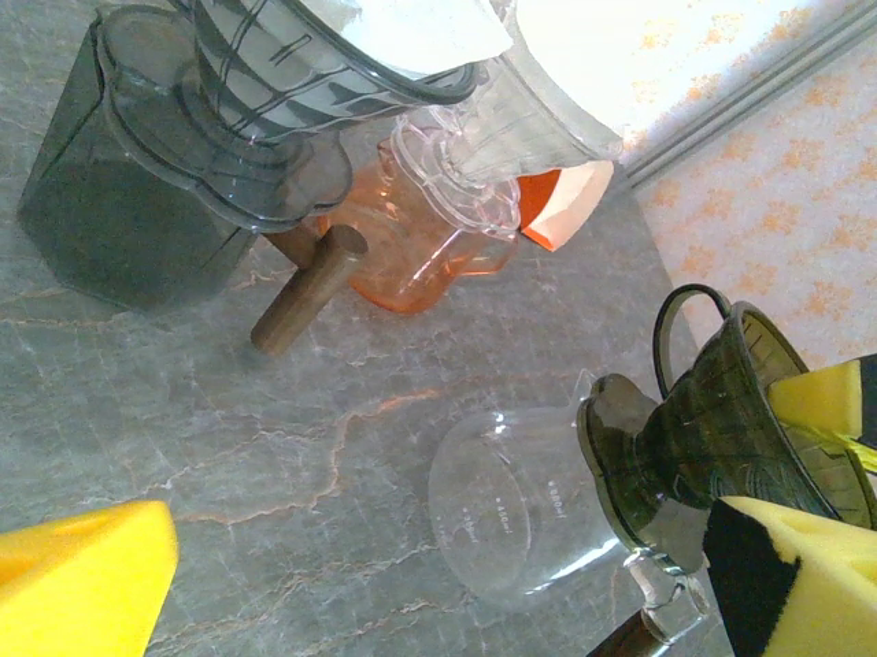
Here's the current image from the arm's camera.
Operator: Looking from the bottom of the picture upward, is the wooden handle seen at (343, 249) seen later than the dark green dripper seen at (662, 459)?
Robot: yes
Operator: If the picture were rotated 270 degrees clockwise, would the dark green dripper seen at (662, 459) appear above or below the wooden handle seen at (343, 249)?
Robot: above
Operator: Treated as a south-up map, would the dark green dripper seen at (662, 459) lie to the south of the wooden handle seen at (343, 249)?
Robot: no
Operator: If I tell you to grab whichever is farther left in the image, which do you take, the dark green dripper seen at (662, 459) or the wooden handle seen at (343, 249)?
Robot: the wooden handle
